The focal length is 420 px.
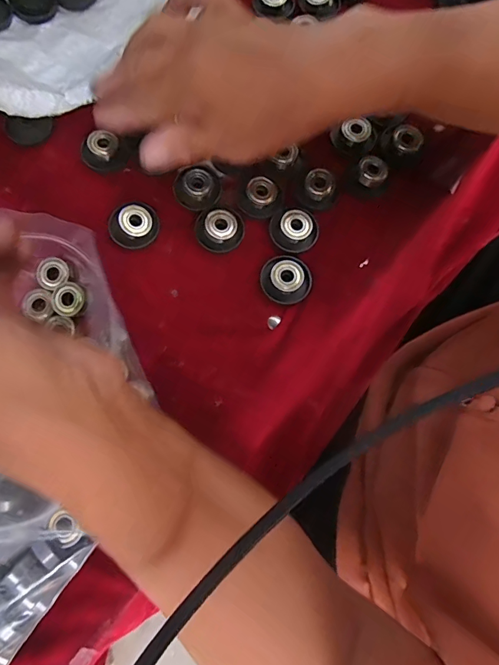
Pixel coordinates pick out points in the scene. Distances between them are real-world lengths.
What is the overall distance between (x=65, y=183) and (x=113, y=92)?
0.075 meters

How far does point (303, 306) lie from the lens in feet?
0.908

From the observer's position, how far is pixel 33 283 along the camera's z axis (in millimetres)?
259

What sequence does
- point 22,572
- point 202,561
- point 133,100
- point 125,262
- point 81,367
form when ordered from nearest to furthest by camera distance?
1. point 81,367
2. point 202,561
3. point 22,572
4. point 133,100
5. point 125,262

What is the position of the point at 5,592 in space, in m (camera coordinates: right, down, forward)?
(-0.122, 0.129, 0.209)

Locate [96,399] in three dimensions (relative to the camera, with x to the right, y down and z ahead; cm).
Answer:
(-5.7, 2.5, 15.4)

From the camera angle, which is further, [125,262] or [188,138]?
[125,262]

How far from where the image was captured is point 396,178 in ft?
0.983

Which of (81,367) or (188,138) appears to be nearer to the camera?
(81,367)

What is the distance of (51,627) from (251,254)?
240 mm

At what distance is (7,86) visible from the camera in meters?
0.241

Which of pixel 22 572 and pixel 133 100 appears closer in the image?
pixel 22 572

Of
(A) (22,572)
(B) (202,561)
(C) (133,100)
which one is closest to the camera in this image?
(B) (202,561)

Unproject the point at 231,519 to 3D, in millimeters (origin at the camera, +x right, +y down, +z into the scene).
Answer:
(-9, 86, 197)

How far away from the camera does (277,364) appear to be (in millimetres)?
274

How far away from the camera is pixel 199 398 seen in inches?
10.35

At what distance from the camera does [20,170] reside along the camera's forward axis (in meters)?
0.280

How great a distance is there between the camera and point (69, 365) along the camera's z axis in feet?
0.496

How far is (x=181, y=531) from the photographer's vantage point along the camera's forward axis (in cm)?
17.6

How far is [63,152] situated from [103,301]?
0.397 ft

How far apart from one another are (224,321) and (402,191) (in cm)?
16.1

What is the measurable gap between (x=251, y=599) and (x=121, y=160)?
28.0 cm

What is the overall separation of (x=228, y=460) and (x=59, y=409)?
13.8 cm
